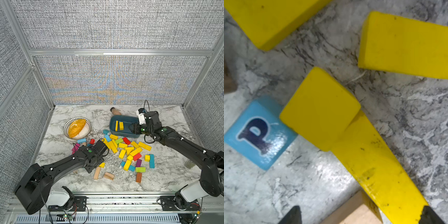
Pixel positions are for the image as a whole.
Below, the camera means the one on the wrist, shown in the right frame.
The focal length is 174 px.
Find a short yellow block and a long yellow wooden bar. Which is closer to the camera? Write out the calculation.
Short yellow block: pixel (319, 107), depth ≈ 8.2 cm
Long yellow wooden bar: pixel (373, 173), depth ≈ 11.4 cm
Depths: 8.2 < 11.4
Closer to the camera: short yellow block
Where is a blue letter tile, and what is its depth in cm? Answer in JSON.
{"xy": [260, 132], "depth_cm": 9.2}
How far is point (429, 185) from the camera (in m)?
0.139
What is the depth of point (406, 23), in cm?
8.5
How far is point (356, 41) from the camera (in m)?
0.106
